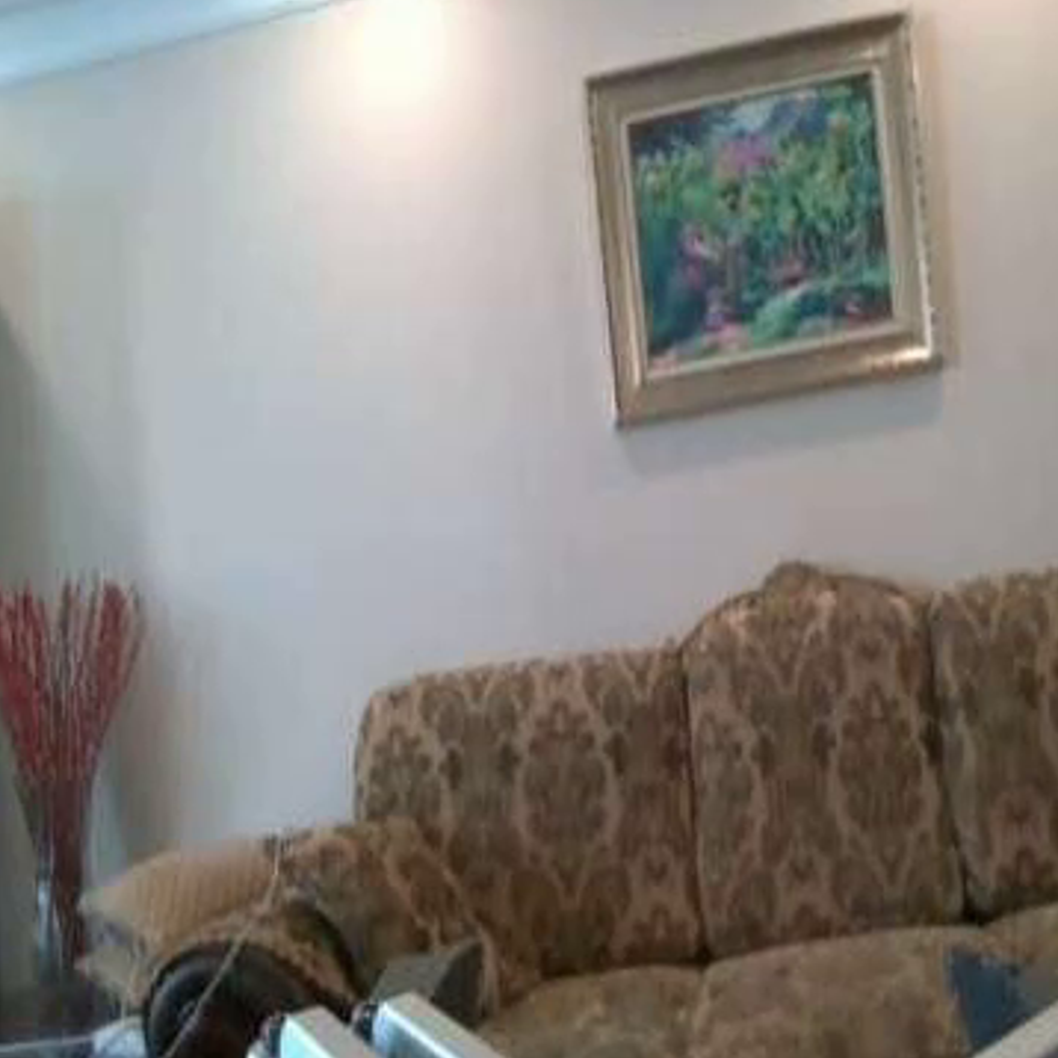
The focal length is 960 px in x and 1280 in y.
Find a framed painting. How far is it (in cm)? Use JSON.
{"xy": [760, 164], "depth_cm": 235.8}
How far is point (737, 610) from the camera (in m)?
2.188
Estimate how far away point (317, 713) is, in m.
2.463
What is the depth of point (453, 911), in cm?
181.6
